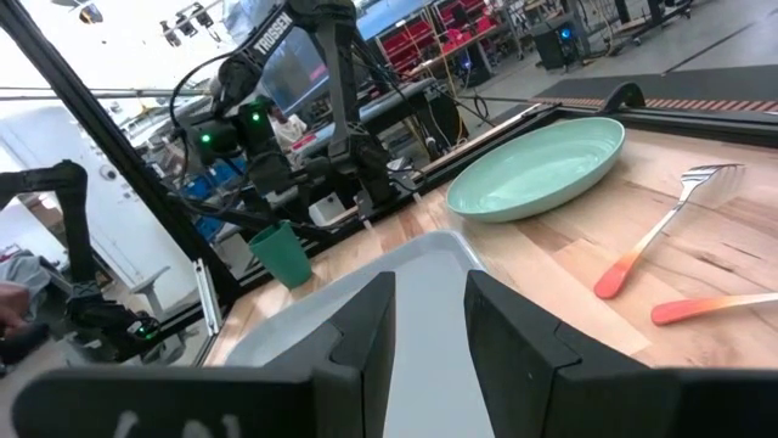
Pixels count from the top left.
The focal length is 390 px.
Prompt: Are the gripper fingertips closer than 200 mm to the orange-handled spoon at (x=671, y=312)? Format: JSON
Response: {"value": false}

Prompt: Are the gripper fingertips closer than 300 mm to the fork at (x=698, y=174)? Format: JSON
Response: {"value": false}

